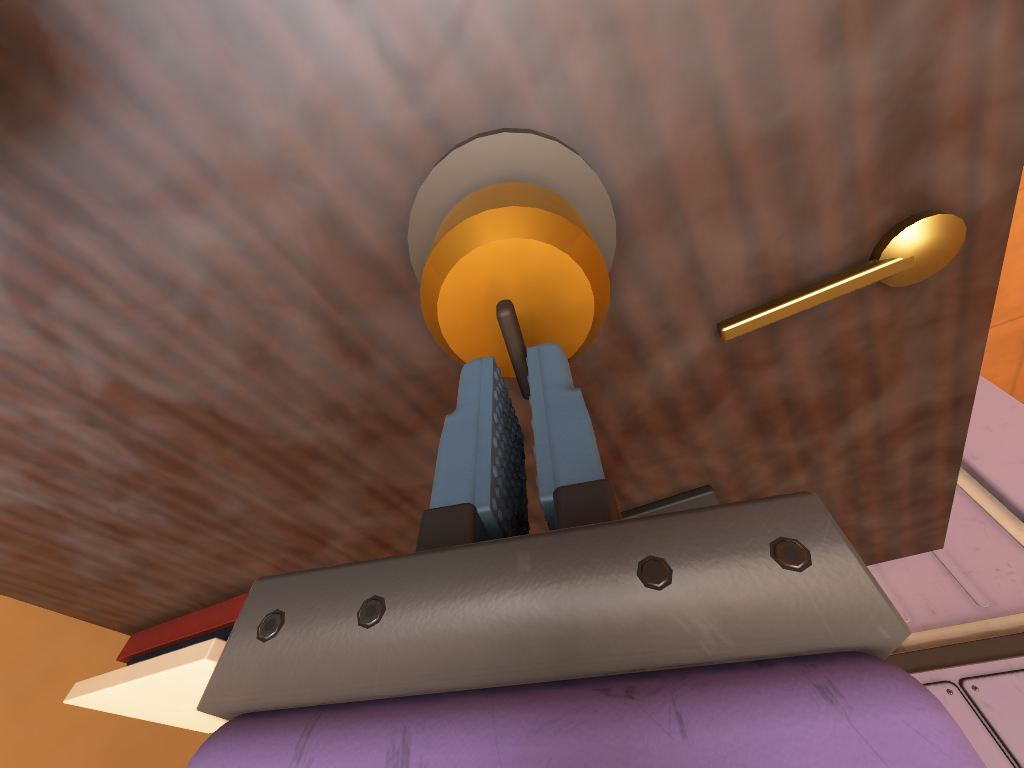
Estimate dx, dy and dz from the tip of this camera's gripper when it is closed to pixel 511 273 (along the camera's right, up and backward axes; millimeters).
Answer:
(-4, 39, 1)

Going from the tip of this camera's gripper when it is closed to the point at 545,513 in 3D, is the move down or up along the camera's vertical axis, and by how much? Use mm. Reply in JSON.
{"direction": "down", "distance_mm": 22}

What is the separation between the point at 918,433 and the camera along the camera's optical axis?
28.5 cm

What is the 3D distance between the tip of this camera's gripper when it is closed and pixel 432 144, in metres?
0.116

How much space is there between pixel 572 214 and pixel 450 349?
0.209 feet

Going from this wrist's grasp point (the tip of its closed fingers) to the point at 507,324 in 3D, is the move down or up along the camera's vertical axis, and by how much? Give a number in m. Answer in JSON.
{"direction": "up", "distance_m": 0.020}

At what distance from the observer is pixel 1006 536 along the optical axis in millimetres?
547

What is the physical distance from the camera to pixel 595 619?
55 mm

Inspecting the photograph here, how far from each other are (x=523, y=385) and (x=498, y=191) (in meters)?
0.069

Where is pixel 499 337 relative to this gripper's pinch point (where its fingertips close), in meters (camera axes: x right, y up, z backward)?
(-0.009, 0.021, -0.015)

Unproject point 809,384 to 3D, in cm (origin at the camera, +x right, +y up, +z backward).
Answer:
(18.6, 0.0, -25.5)

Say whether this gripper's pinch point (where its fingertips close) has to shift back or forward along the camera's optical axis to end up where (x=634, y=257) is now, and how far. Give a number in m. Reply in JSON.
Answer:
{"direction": "forward", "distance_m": 0.069}

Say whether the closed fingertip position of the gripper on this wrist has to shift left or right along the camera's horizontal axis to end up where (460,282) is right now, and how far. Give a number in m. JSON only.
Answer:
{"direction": "left", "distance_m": 0.021}

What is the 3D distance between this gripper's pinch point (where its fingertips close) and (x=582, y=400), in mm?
37

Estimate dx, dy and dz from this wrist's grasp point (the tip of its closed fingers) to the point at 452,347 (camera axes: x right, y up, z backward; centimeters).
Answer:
(-2.6, 1.7, -1.7)

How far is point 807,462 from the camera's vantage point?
0.994 ft

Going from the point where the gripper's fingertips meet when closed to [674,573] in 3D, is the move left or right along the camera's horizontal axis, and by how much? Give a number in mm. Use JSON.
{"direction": "right", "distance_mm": 18}

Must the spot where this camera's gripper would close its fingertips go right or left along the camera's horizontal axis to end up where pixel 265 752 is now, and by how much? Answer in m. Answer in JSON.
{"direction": "left", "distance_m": 0.036}

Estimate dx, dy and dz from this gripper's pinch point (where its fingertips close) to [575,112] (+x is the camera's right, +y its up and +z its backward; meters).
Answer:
(0.021, 0.112, -0.031)

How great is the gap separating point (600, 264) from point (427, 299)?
0.196 ft
